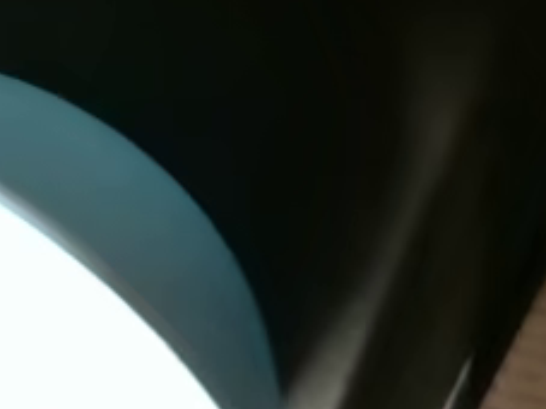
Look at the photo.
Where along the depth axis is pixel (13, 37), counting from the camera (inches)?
It's 4.3 in away.
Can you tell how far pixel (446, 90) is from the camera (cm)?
Looks like 10.4 cm.
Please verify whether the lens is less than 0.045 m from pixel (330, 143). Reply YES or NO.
NO
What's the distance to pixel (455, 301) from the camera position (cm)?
Close to 11.6 cm.
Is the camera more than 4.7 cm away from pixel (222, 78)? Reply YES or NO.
YES
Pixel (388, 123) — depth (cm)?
The camera is 10.7 cm from pixel (388, 123).
